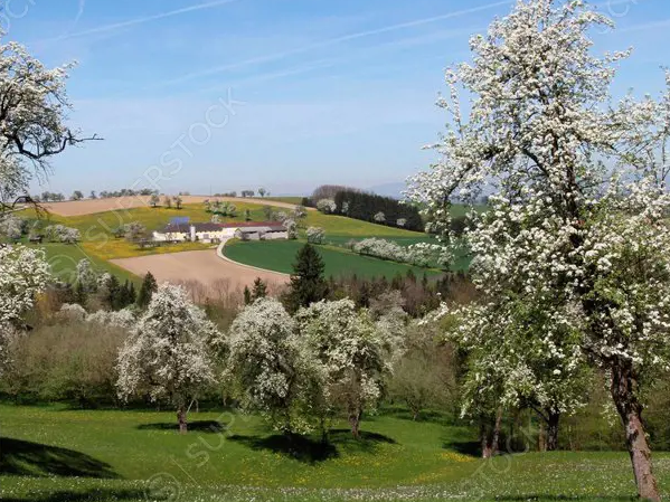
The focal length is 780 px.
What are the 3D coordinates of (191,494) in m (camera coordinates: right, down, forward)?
(-4.61, 7.82, 24.89)

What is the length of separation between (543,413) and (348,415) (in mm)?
17313

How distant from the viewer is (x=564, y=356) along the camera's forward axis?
18914 mm

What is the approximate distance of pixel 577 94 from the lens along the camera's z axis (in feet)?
65.6

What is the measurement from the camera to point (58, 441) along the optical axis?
53.8 m

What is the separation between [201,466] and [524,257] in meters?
42.6

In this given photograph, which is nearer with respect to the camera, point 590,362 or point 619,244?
point 619,244

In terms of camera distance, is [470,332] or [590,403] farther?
[590,403]

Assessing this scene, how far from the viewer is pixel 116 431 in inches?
2470

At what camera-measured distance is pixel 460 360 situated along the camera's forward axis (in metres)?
76.5

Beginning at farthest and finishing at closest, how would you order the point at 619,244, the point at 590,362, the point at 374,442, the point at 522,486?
the point at 374,442, the point at 522,486, the point at 590,362, the point at 619,244

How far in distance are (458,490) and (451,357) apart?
53336 millimetres

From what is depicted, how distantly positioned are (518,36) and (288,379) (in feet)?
155

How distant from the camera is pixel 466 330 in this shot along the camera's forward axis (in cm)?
2070

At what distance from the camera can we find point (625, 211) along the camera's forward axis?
19.7 m

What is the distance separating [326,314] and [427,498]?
54.5m

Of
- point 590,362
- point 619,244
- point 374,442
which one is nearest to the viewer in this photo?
point 619,244

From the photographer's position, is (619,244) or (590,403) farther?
(590,403)

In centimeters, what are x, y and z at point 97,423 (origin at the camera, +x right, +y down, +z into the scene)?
(-2192, 1595, 7045)

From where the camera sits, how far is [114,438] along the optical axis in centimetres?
5936

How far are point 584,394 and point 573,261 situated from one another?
40933 millimetres

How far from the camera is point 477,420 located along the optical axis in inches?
3161

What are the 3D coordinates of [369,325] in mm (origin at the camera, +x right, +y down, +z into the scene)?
(3275, 7341, 77683)
